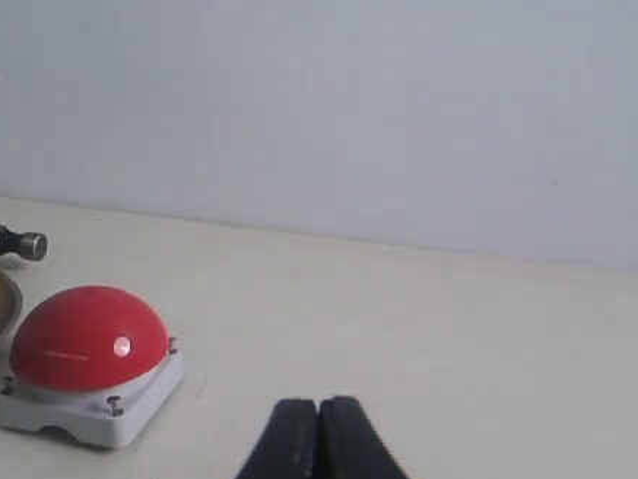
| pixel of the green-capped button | No green-capped button in this image. |
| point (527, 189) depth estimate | 67.1 cm. |
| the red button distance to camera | 42.0 cm. |
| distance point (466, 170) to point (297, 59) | 18.7 cm. |
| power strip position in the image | Not found. |
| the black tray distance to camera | Not in this picture. |
